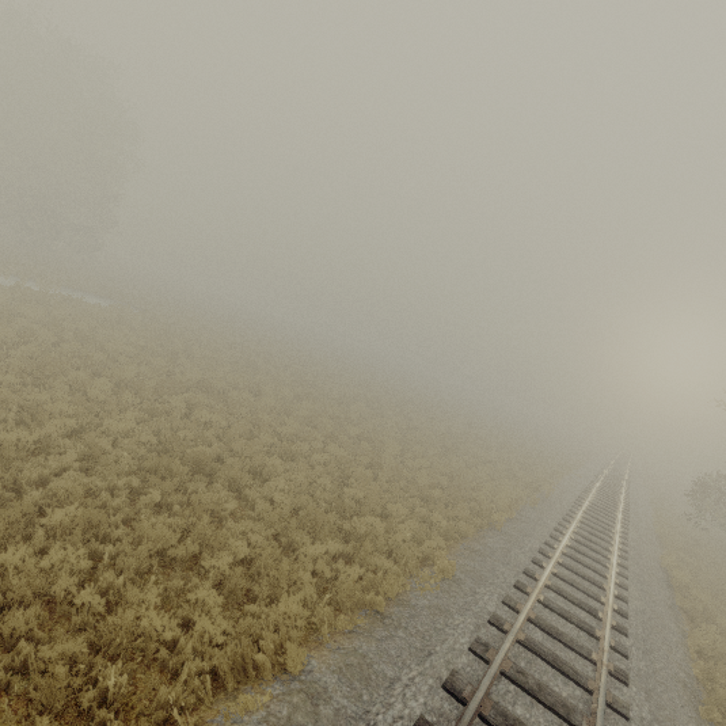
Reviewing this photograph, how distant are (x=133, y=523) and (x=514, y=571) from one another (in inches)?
347

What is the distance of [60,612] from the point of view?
18.9 feet

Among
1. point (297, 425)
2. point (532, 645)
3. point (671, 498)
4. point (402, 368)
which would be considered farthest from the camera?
point (402, 368)

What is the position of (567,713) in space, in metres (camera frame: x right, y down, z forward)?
(3.13, 5.35, 6.28)

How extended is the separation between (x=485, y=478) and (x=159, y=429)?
14.4 m

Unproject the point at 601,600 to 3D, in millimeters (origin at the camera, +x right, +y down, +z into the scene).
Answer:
(6128, 6112, 10694)

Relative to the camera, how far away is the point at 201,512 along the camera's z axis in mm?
8441

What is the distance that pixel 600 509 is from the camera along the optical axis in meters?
21.3

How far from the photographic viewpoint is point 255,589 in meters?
7.12

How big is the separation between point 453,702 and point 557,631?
12.7 ft

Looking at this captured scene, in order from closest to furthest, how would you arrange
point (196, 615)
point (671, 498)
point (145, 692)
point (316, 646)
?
point (145, 692), point (196, 615), point (316, 646), point (671, 498)

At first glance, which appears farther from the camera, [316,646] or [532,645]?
[532,645]

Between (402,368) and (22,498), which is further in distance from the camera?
(402,368)

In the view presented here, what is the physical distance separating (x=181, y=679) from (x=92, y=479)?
192 inches

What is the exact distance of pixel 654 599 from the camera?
1274 cm

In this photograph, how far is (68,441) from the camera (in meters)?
9.51

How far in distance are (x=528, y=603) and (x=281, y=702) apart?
19.3 feet

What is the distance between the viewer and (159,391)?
49.0 feet

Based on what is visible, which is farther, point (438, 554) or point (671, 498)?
point (671, 498)

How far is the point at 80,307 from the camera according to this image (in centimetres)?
2366

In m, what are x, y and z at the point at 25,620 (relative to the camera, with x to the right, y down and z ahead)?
(-4.10, 3.15, 5.18)
